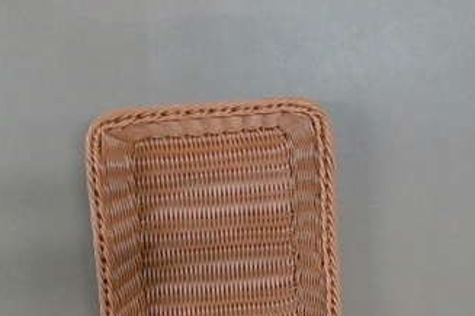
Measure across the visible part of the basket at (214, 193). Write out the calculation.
Real size ≈ 24.1 cm
Edges: (99, 275), (335, 257)
Size in pixels = sqrt((335 - 99)^2 + (275 - 257)^2) = 237 px
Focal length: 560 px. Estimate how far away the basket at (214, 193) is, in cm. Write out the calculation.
Depth = focal length * real size / size in pixels = 560 * 24.1 / 237 = 56.9 cm
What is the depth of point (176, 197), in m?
0.620
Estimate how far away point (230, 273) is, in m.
0.629
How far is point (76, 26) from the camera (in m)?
0.604
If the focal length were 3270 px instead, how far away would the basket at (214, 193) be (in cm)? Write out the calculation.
Depth = focal length * real size / size in pixels = 3270 * 24.1 / 237 = 332.5 cm
